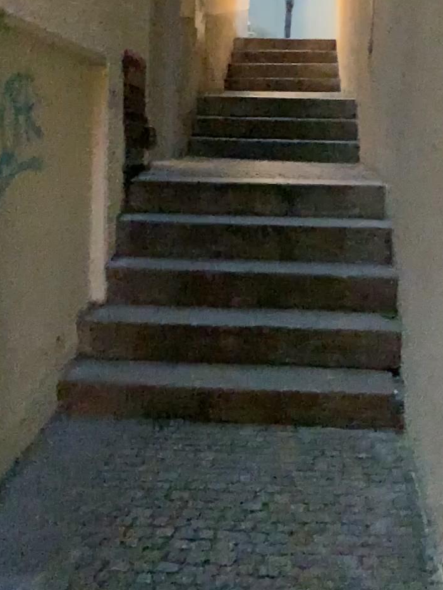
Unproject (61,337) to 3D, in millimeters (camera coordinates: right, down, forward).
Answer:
(-658, 170, 4211)

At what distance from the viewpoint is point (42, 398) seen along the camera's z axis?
157 inches

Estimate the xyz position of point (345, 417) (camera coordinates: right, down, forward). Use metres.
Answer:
(0.49, 0.48, 3.98)

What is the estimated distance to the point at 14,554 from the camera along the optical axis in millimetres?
2831

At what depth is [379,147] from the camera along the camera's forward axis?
4890mm

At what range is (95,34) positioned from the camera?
4238 millimetres

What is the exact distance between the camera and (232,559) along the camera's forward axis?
2.83 meters

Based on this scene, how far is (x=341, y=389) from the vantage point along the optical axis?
389 cm

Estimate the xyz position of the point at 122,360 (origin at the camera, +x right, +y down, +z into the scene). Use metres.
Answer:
(-0.41, 0.27, 4.25)

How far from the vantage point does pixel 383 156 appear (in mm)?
4627

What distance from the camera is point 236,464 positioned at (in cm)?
348

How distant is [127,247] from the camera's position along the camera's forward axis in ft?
15.9
